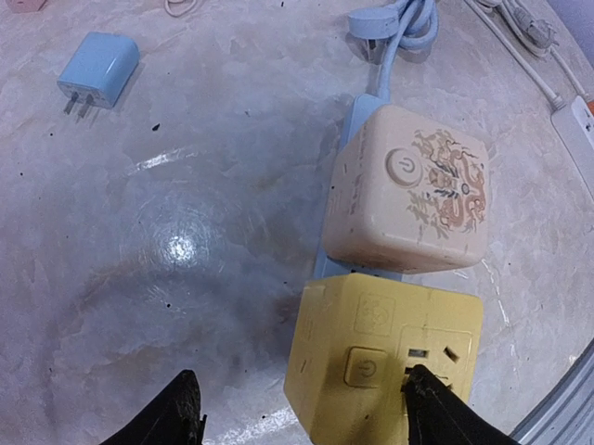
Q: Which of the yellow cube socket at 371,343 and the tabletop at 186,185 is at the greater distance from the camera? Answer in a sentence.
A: Of the yellow cube socket at 371,343 and the tabletop at 186,185, the one sitting further away is the tabletop.
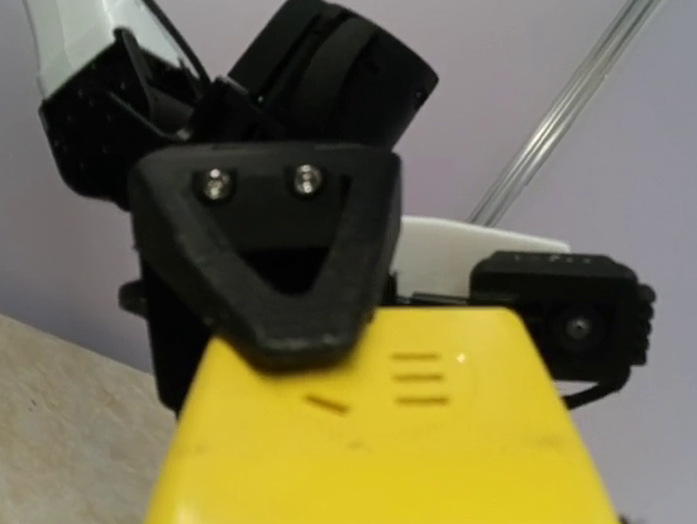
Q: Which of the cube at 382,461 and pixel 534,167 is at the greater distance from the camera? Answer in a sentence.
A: Of the cube at 382,461 and pixel 534,167, the one sitting further away is pixel 534,167.
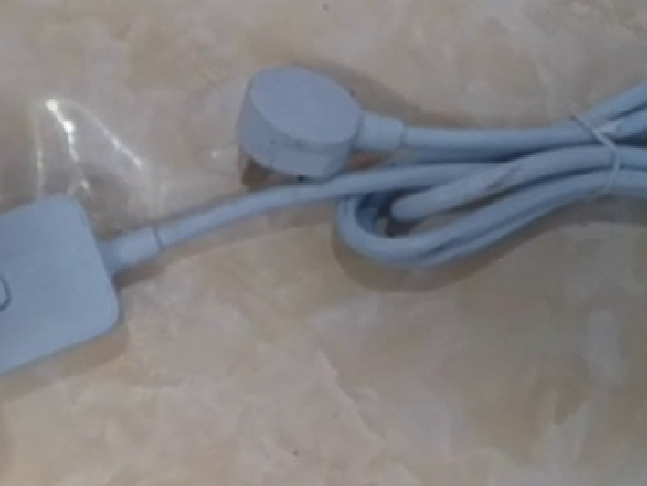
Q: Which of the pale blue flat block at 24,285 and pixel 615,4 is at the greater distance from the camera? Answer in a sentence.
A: Of the pale blue flat block at 24,285 and pixel 615,4, the one sitting further away is pixel 615,4.
